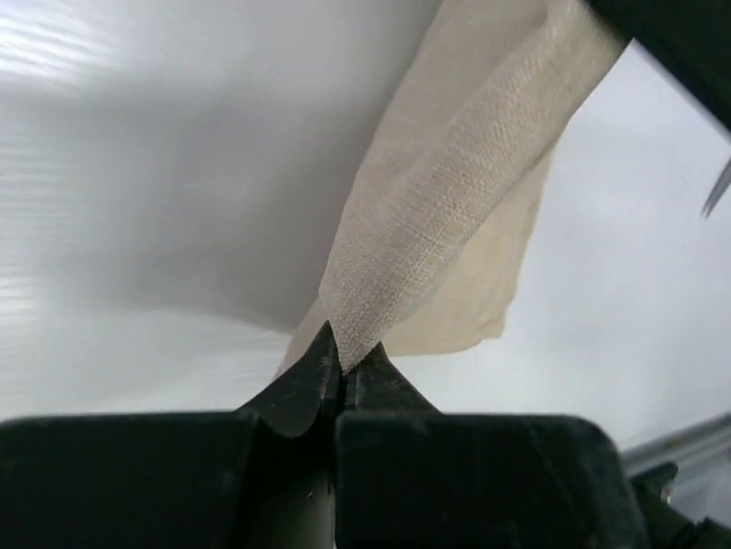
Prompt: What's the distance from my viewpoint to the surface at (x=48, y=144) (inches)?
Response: It's roughly 6.5 in from the lens.

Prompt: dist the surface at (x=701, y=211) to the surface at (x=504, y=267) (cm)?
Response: That's roughly 25.1 cm.

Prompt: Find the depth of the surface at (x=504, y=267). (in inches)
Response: Somewhere near 11.8 in.

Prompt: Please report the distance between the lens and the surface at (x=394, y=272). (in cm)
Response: Depth: 12.0 cm.

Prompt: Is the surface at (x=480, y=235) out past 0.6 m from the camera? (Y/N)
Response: N

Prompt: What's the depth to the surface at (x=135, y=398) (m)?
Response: I'd say 0.213 m.

